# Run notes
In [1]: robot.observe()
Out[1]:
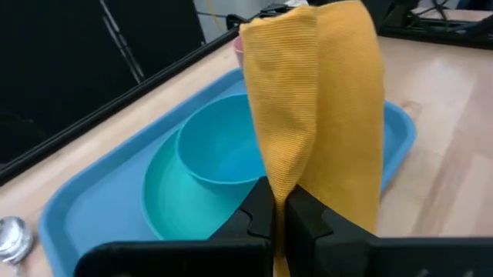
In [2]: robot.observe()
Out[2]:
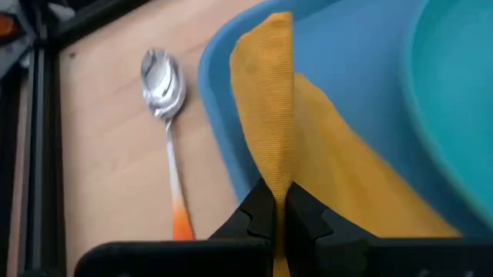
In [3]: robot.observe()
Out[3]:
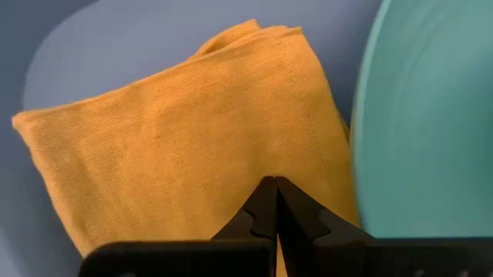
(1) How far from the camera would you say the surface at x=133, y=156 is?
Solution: ~101 millimeters
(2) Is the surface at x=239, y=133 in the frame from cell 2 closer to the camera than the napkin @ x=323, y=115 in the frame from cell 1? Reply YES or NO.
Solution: NO
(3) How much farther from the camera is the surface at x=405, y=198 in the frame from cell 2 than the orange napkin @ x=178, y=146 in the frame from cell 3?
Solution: 41 millimeters
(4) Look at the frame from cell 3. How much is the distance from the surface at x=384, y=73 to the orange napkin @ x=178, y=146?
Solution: ~89 millimeters
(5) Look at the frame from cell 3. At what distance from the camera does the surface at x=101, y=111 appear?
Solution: ~102 millimeters
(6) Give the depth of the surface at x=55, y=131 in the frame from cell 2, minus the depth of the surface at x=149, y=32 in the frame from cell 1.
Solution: -1970 millimeters
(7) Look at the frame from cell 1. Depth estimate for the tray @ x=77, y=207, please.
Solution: ~362 millimeters
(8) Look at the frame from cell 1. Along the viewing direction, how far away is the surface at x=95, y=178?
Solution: ~388 millimeters
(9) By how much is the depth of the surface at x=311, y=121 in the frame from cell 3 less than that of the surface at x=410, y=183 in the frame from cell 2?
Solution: 47 millimeters
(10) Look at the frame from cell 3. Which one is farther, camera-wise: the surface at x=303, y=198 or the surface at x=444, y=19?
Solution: The surface at x=444, y=19
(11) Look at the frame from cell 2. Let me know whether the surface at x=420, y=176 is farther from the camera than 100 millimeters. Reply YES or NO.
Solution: YES
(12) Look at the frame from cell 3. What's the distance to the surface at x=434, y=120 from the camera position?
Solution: ~111 millimeters
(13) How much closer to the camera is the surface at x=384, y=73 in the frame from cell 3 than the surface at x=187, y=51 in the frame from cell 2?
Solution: 164 millimeters
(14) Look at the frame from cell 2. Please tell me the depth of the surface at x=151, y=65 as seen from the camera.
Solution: ~224 millimeters
